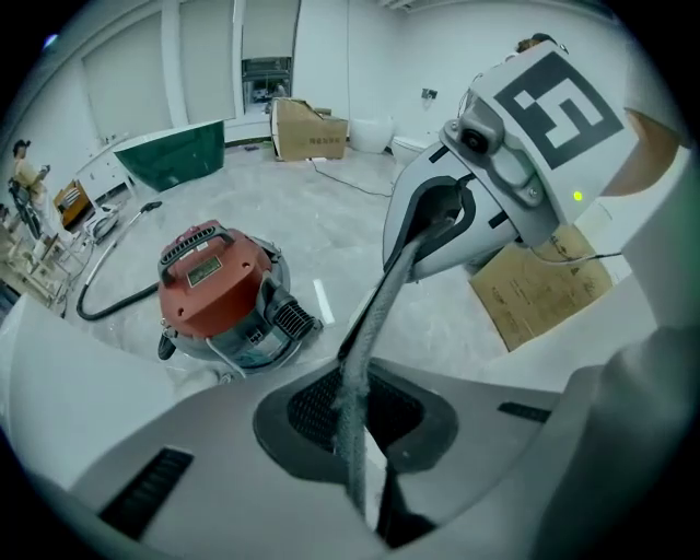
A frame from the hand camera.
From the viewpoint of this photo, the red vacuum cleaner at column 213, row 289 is 20.1 cm away.
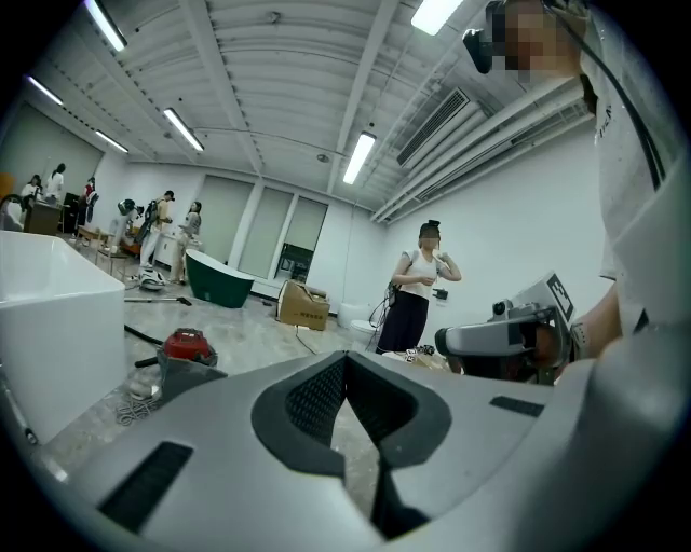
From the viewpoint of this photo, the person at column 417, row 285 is 128.1 cm away.
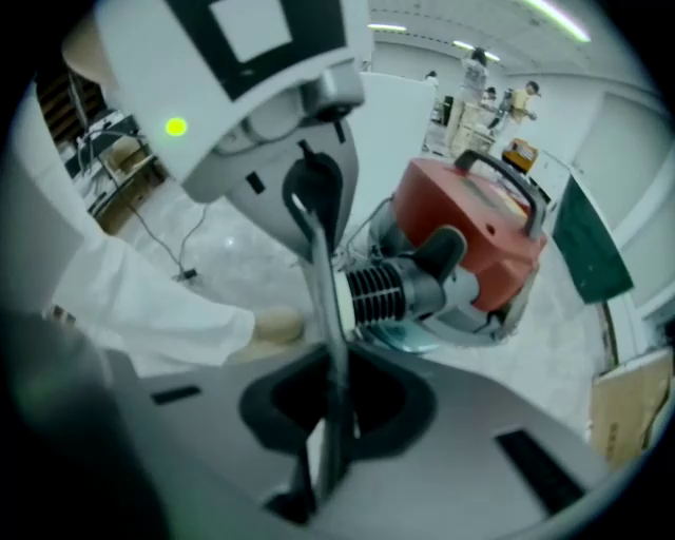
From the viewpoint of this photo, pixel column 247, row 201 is 7.4 cm away.
